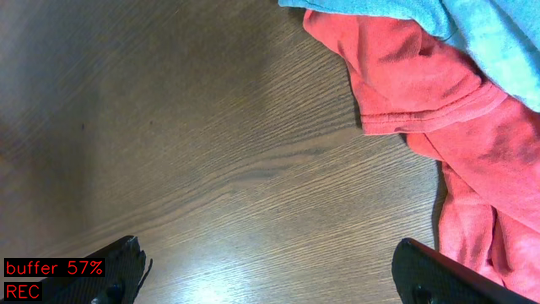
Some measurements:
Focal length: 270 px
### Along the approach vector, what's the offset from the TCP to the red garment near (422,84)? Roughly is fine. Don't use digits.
One hundred five millimetres.

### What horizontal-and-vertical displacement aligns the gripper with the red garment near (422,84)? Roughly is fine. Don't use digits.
Ninety-nine millimetres right, then thirty-seven millimetres up.

